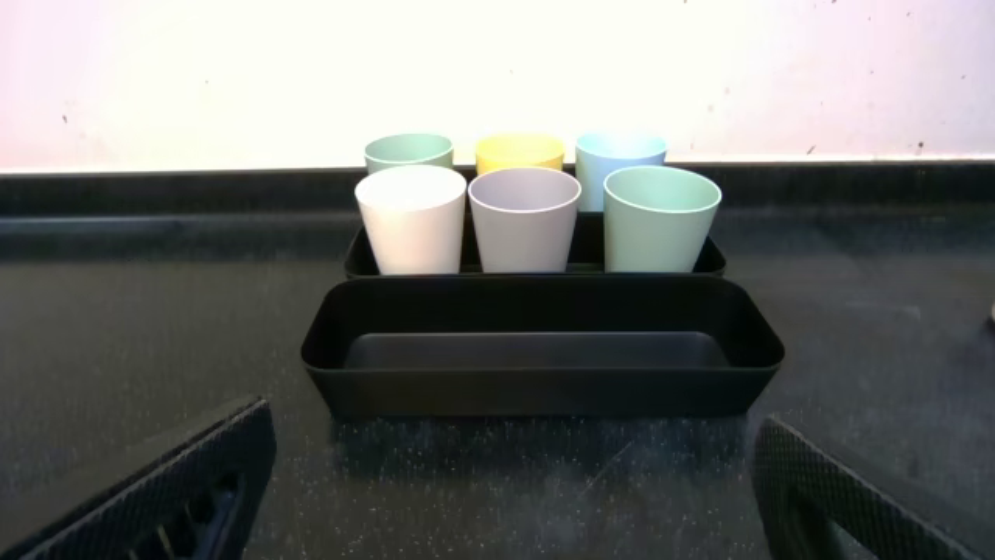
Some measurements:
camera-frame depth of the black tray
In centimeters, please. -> approx. 33.6 centimeters
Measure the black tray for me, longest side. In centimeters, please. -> approx. 26.6 centimeters
